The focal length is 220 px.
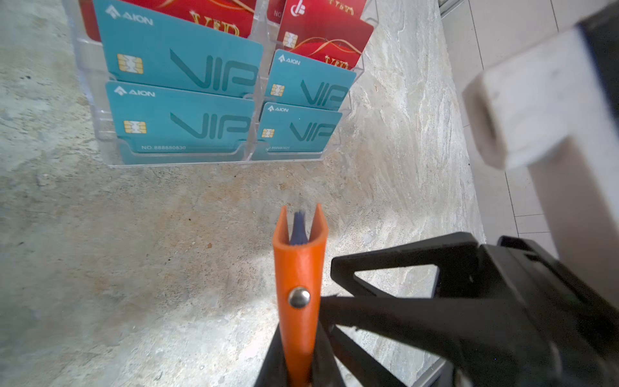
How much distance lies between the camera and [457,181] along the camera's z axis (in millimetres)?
480

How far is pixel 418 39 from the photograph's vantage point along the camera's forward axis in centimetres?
46.6

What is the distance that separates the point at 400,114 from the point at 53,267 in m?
0.451

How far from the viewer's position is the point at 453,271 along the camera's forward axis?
0.376 feet

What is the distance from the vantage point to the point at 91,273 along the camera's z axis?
0.136 meters

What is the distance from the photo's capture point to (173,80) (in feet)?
0.450

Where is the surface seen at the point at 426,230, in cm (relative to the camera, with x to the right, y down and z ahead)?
(22.1, 3.9, 37.2)

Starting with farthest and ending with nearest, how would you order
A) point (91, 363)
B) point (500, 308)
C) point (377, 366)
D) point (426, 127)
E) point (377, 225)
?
point (426, 127) → point (377, 225) → point (91, 363) → point (377, 366) → point (500, 308)

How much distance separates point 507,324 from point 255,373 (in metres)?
0.184

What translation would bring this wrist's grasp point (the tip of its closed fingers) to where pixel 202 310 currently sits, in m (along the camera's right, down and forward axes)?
(-0.074, 0.025, 0.074)

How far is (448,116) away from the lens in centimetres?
49.9

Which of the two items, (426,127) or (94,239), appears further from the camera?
(426,127)

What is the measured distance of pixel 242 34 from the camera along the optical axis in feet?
0.475

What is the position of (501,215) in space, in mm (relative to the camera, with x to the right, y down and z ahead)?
(504, 21, 534)

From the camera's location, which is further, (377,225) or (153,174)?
(377,225)

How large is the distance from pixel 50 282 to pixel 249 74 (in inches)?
6.82

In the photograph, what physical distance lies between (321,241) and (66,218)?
16.5 centimetres

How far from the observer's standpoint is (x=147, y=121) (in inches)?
5.42

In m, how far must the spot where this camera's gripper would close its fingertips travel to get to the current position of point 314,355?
0.025

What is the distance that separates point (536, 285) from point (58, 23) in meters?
0.292

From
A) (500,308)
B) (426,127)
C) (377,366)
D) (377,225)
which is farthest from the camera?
(426,127)

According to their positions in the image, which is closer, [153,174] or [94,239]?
[94,239]

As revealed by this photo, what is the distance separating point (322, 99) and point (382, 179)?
0.167m

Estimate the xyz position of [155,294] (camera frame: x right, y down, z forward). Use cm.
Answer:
(-10.1, 5.8, 15.3)

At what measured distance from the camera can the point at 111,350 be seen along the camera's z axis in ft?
0.447

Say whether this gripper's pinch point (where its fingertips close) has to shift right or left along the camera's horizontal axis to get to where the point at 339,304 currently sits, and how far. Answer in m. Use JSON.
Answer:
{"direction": "right", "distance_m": 0.019}

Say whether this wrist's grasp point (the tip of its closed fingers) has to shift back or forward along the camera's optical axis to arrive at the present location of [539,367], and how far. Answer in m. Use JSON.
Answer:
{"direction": "back", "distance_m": 0.038}
